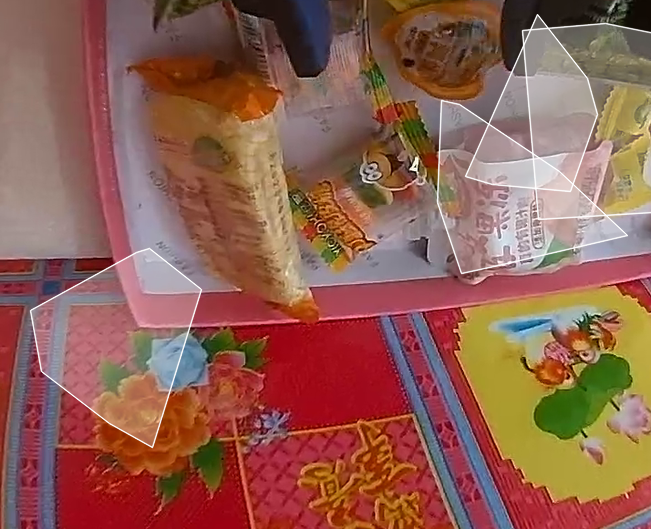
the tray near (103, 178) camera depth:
157mm
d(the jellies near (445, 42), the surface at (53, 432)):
184mm
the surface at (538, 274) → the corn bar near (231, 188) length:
155mm
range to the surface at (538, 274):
249mm
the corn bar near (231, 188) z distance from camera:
164mm
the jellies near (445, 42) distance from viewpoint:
162mm
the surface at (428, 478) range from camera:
180mm
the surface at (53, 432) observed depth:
172mm
